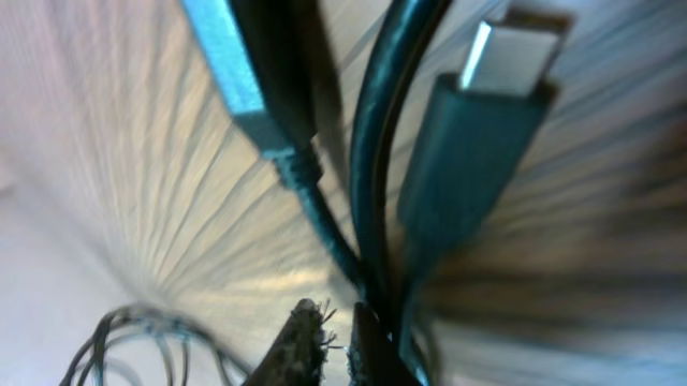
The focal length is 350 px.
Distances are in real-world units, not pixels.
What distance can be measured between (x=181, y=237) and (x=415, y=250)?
0.146 metres

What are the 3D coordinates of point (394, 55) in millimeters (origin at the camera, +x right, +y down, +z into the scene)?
(7, -19, 48)

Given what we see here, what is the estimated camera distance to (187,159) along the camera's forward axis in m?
0.114

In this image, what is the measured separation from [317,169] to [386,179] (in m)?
0.014

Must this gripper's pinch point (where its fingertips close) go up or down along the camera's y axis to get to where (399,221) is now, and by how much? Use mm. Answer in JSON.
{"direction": "up", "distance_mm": 29}

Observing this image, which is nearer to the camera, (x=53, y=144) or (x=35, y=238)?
(x=53, y=144)

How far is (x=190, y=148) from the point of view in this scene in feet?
0.352

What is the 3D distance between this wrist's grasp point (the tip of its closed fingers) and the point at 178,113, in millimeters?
73

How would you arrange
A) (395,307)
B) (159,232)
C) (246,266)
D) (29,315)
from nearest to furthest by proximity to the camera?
(395,307) < (246,266) < (159,232) < (29,315)

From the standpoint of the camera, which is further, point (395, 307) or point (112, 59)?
point (112, 59)

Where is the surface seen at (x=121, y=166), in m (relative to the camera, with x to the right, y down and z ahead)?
(-0.109, -0.012, 0.173)

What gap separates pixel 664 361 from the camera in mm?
50

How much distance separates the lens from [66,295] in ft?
2.725

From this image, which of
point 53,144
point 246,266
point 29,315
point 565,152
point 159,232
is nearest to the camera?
point 565,152

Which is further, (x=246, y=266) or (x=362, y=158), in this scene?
(x=246, y=266)

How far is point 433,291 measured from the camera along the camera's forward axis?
0.075 metres

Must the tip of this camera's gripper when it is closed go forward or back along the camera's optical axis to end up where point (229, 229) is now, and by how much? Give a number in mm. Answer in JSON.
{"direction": "forward", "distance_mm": 34}

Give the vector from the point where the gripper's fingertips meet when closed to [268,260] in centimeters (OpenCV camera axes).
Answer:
(-2.5, -1.1, 2.7)

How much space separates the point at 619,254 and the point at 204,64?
8.2 centimetres

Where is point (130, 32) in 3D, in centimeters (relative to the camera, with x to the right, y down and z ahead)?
(-5.4, -4.1, 8.9)

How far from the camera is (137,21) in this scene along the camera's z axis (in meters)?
0.084

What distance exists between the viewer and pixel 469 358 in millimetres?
80

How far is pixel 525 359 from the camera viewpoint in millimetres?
68

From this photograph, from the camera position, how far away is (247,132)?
0.064 m

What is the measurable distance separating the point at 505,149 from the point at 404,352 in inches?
2.44

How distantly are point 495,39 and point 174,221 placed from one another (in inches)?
6.56

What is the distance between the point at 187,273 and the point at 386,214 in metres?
0.198
